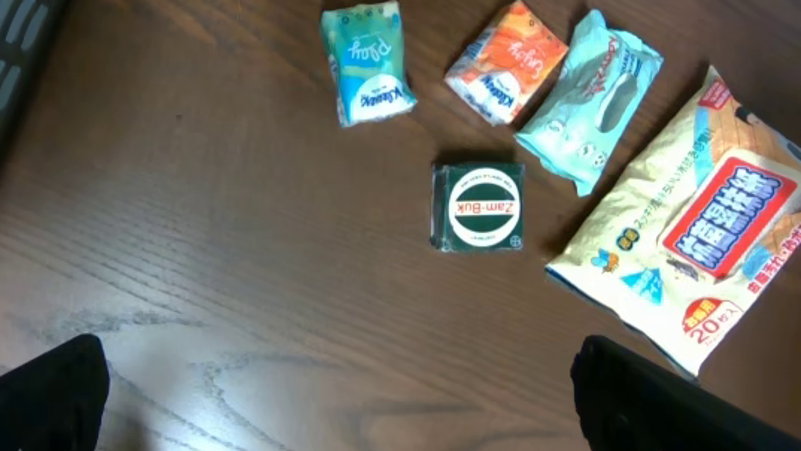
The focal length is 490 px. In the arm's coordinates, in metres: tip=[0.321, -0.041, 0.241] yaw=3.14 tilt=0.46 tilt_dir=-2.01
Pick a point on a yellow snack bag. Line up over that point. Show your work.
Yellow snack bag: at (685, 242)
Spot straight below the gripper: (260, 226)
Offset right in the image ≈ 0.298 m
Offset up in the image ≈ -0.010 m
Image right, in the arm's axes = (cos(yaw), sin(yaw)) = (cos(3.14), sin(3.14)) = (-1.000, 0.002)
Image up, in the arm's axes = (-sin(yaw), cos(yaw)) = (-0.002, -1.000)
Move = offset right × image right + offset up × image up = 0.298 × (-1.000, 0.002) + (-0.010) × (-0.002, -1.000) = (-0.298, 0.011) m
Target = tip + move = (0.321, -0.041) + (-0.298, 0.011) = (0.023, -0.030) m
Length of the move = √((-0.298)² + 0.011²) = 0.298 m
Lined up to begin with (within 0.02 m)? 0.298 ≥ 0.02, so no
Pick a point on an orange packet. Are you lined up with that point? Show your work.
Orange packet: at (497, 75)
Spot straight below the gripper: (260, 226)
Offset right in the image ≈ 0.157 m
Offset up in the image ≈ 0.105 m
Image right, in the arm's axes = (cos(yaw), sin(yaw)) = (cos(3.14), sin(3.14)) = (-1.000, 0.002)
Image up, in the arm's axes = (-sin(yaw), cos(yaw)) = (-0.002, -1.000)
Move = offset right × image right + offset up × image up = 0.157 × (-1.000, 0.002) + 0.105 × (-0.002, -1.000) = (-0.157, -0.105) m
Target = tip + move = (0.321, -0.041) + (-0.157, -0.105) = (0.164, -0.146) m
Length of the move = √((-0.157)² + (-0.105)²) = 0.189 m
Lined up (within 0.02 m)? 0.189 ≥ 0.02, so no
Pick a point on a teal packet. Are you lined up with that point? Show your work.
Teal packet: at (573, 132)
Spot straight below the gripper: (260, 226)
Offset right in the image ≈ 0.215 m
Offset up in the image ≈ 0.068 m
Image right, in the arm's axes = (cos(yaw), sin(yaw)) = (cos(3.14), sin(3.14)) = (-1.000, 0.002)
Image up, in the arm's axes = (-sin(yaw), cos(yaw)) = (-0.002, -1.000)
Move = offset right × image right + offset up × image up = 0.215 × (-1.000, 0.002) + 0.068 × (-0.002, -1.000) = (-0.215, -0.068) m
Target = tip + move = (0.321, -0.041) + (-0.215, -0.068) = (0.106, -0.109) m
Length of the move = √((-0.215)² + (-0.068)²) = 0.225 m
Lined up (within 0.02 m)? 0.225 ≥ 0.02, so no
